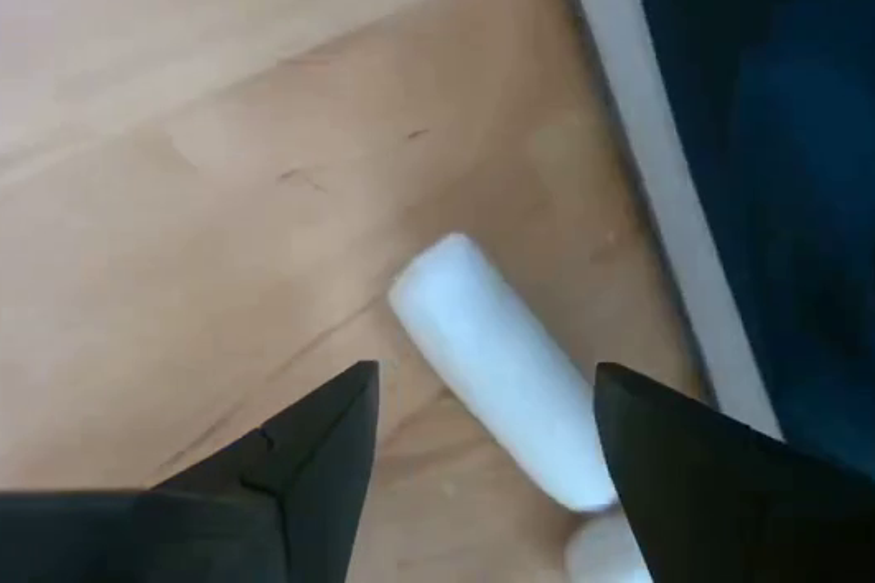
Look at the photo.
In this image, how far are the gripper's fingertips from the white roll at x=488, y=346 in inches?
0.8
